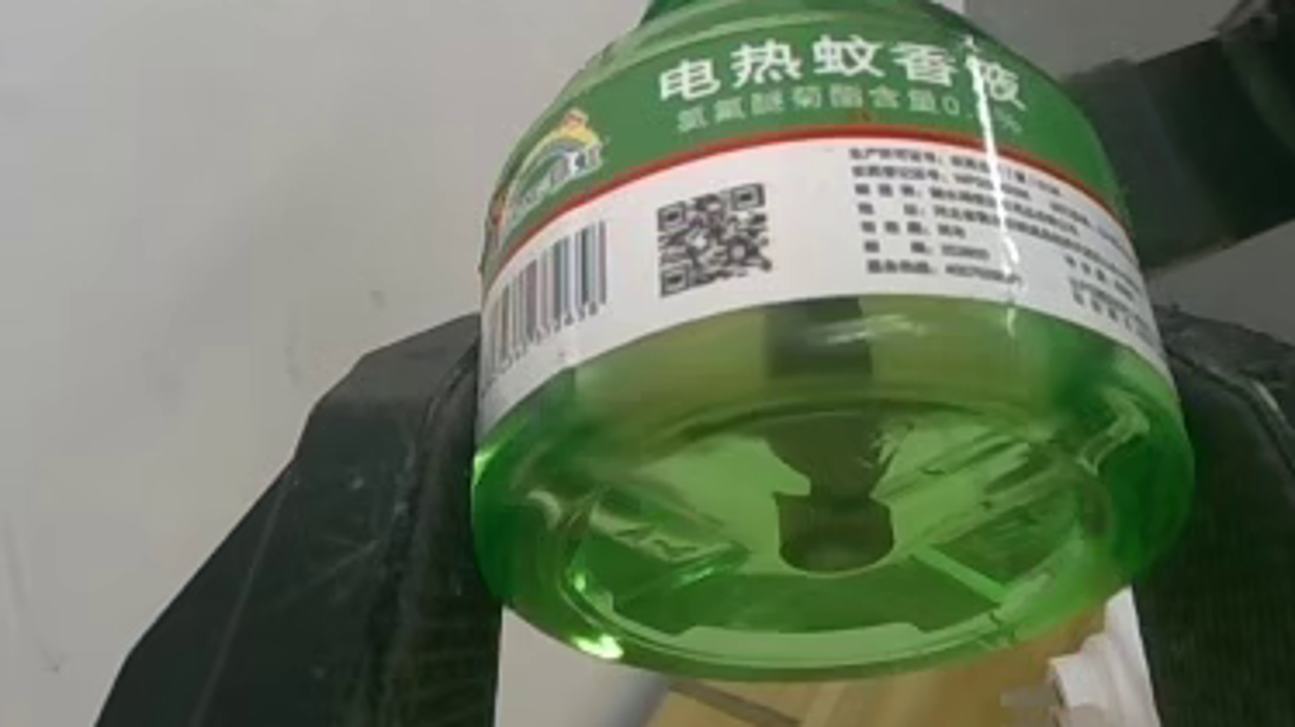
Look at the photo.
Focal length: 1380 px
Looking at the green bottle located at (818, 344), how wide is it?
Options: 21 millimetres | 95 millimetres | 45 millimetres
45 millimetres

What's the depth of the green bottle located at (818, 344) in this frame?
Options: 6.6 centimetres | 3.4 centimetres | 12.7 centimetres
6.6 centimetres

